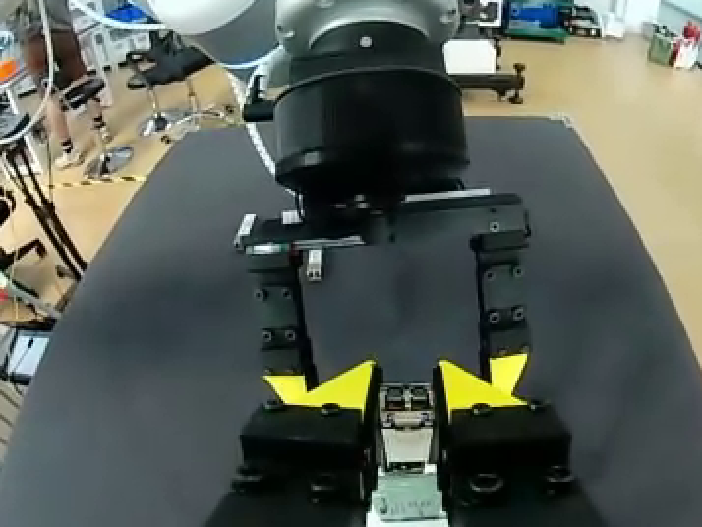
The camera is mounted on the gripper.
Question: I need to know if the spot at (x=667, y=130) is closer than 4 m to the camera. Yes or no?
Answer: Yes.

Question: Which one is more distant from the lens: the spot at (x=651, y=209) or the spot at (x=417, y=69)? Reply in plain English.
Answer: Farther: the spot at (x=651, y=209)

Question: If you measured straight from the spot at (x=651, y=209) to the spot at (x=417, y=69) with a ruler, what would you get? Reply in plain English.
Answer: Best guess: 1.79 m.

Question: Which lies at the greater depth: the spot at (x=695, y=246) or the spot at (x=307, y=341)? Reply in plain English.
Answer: The spot at (x=695, y=246) is farther.

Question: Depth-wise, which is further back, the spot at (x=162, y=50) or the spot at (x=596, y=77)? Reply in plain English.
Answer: The spot at (x=596, y=77) is further.

